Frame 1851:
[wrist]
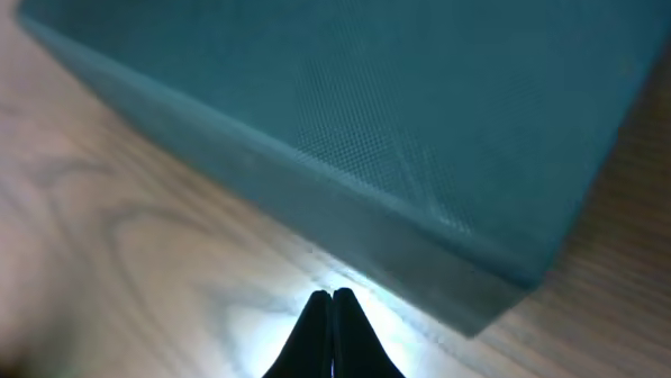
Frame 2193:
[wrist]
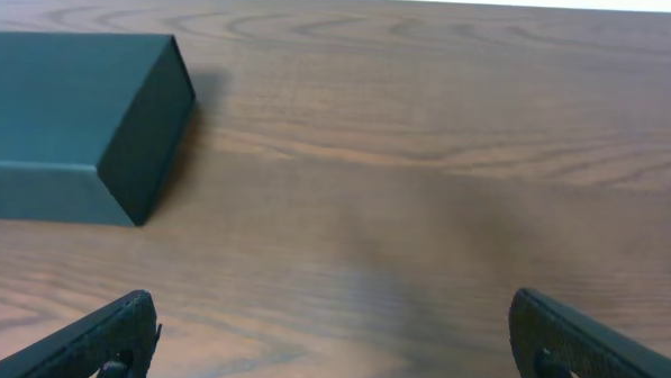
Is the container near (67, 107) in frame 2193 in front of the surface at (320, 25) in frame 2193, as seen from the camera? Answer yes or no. yes
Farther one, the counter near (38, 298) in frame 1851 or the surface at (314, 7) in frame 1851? counter near (38, 298) in frame 1851
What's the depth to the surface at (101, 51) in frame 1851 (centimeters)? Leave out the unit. 11.9
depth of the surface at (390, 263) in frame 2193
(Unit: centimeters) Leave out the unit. 30.3
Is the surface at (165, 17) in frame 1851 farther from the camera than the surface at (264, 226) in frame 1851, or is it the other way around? surface at (264, 226) in frame 1851
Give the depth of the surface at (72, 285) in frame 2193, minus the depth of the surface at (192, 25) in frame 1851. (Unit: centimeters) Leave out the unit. 18.6
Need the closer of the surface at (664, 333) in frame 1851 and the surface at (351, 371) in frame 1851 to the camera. surface at (351, 371) in frame 1851
